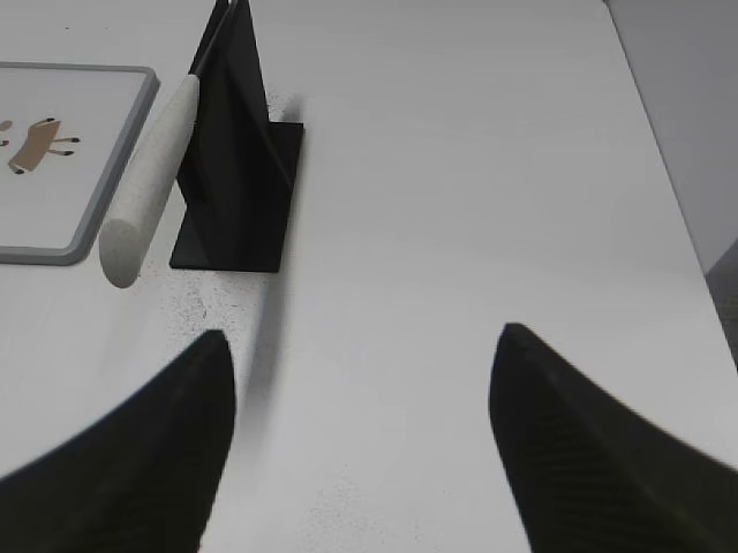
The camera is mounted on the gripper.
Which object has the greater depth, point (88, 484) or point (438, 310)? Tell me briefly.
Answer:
Looks like point (438, 310).
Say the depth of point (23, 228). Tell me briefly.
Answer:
The camera is 418 mm from point (23, 228).
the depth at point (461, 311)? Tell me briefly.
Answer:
Somewhere near 386 mm.
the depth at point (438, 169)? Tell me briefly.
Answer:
The camera is 464 mm from point (438, 169).
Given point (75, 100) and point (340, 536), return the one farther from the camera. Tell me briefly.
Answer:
My answer is point (75, 100).
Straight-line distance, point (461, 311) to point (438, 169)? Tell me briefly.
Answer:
Around 134 mm.
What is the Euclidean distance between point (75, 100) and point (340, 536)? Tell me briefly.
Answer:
I'd say 425 mm.
